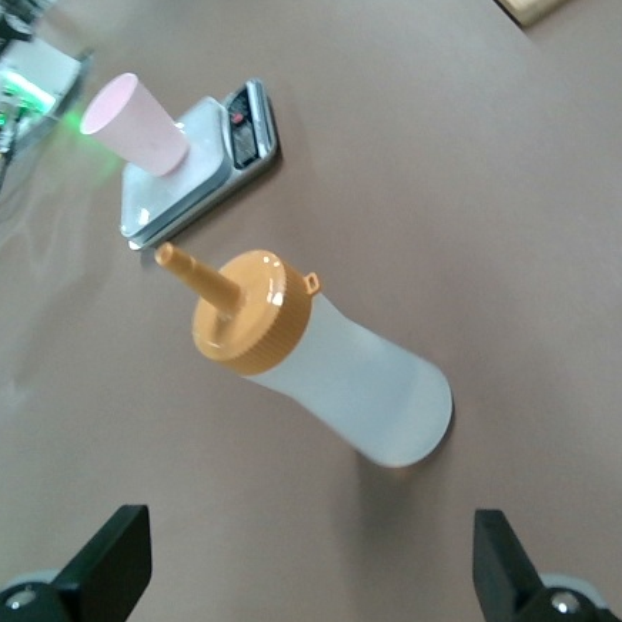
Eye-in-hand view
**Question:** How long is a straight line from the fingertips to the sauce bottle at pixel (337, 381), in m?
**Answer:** 0.096 m

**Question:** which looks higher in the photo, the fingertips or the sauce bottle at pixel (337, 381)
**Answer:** the sauce bottle at pixel (337, 381)

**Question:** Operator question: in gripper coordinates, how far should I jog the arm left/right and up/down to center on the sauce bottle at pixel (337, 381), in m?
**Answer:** 0.005 m to the right / 0.020 m up

